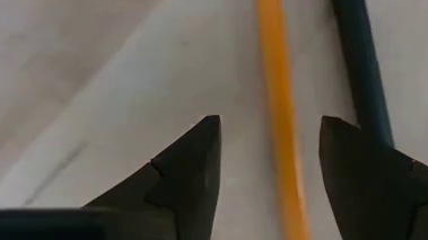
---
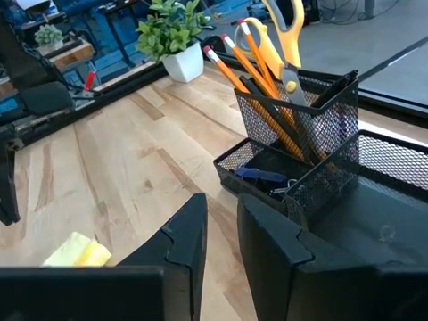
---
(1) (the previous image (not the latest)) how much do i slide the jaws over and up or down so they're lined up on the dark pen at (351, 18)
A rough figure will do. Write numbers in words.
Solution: Right: two centimetres / up: three centimetres.
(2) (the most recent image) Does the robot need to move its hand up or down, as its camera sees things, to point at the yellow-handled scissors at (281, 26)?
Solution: Up.
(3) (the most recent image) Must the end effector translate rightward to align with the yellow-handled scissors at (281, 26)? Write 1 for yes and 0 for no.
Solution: 1
